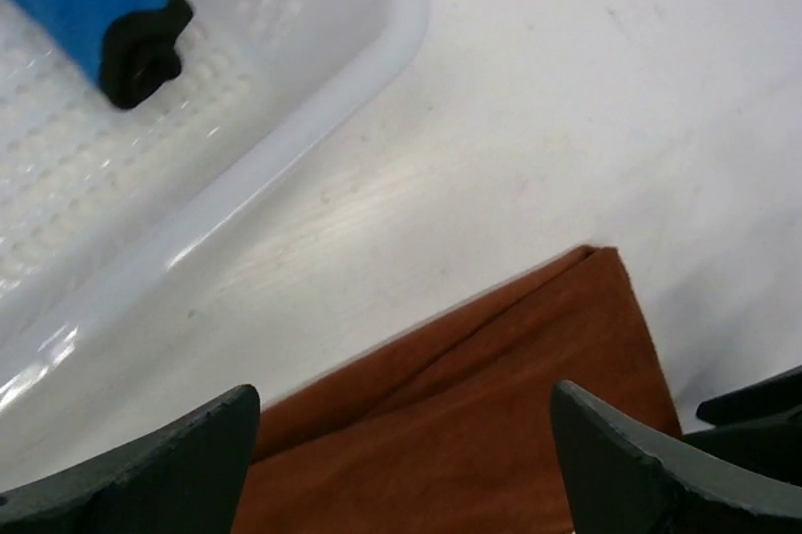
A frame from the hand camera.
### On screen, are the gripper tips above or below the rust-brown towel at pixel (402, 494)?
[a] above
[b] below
a

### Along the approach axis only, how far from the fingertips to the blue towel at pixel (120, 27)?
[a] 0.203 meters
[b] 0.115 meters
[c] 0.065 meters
b

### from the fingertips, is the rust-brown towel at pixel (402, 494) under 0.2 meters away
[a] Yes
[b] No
a

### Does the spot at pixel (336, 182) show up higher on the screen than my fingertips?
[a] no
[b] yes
b

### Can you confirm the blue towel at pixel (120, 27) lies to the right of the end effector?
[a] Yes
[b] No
b

